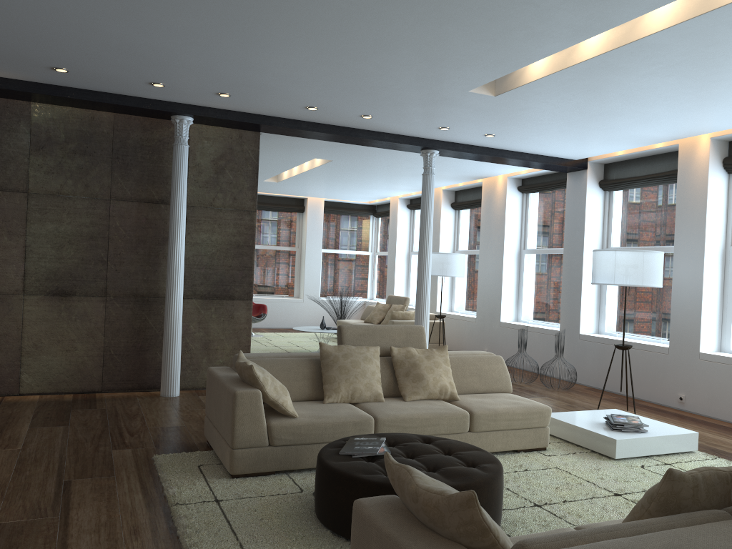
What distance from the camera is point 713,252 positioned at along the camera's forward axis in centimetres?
692

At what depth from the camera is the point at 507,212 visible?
10195 mm

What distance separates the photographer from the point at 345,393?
187 inches

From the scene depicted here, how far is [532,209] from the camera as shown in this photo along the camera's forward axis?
10.1 meters

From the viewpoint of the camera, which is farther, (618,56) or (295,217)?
(295,217)

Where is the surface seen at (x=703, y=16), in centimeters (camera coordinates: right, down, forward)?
(201, -154, 378)

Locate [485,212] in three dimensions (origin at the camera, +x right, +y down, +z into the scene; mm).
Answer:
(2019, -1043, 10691)

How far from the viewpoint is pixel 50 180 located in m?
6.32

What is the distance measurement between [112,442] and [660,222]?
6.64m

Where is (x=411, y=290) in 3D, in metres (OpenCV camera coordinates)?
(0.98, 0.35, 13.73)

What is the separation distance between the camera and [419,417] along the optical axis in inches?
180

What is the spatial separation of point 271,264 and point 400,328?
956cm

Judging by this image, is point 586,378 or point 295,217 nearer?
point 586,378

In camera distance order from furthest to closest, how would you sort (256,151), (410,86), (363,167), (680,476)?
(363,167) > (256,151) > (410,86) > (680,476)

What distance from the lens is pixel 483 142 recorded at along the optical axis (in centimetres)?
762

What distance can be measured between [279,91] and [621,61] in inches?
114

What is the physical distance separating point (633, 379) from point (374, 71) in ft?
16.5

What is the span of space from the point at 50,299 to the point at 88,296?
14.0 inches

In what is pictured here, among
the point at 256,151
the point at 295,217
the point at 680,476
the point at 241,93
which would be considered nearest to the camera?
the point at 680,476

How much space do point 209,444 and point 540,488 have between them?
7.97ft

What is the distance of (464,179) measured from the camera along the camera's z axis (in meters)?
10.6

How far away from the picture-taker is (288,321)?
47.2ft

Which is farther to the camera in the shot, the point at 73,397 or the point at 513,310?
the point at 513,310
